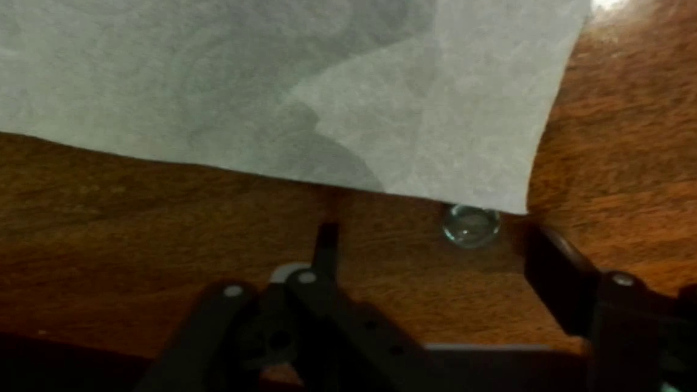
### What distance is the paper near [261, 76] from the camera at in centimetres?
Roughly 14.3 centimetres.

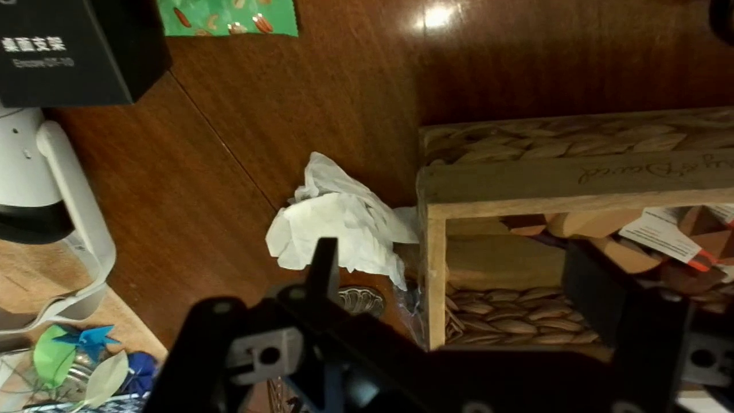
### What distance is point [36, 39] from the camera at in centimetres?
Roughly 24.3 centimetres.

